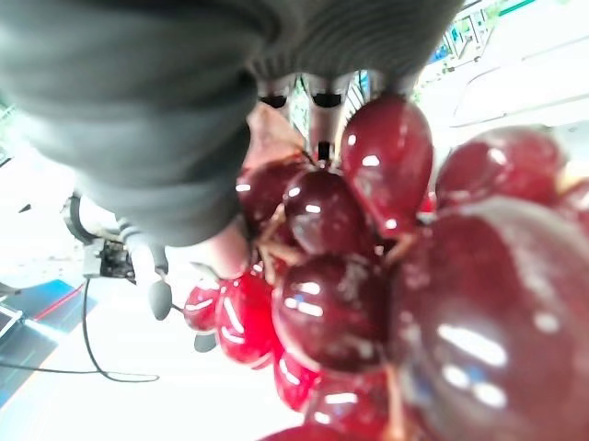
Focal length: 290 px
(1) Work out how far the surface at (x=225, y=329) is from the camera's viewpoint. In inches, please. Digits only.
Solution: 4.4
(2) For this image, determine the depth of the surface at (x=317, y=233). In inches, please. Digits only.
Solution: 3.3
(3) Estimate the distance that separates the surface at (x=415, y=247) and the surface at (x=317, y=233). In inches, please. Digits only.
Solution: 1.0
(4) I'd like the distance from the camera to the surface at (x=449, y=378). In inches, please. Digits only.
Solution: 2.3
